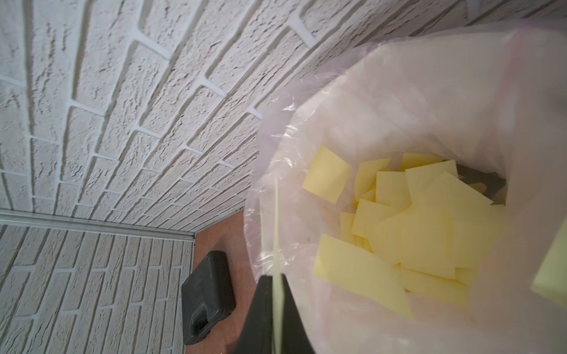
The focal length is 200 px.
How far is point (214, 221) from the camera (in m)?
0.865
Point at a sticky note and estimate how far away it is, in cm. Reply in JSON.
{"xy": [327, 177], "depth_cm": 23.7}
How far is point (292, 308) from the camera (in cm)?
7.2
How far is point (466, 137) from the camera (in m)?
0.191
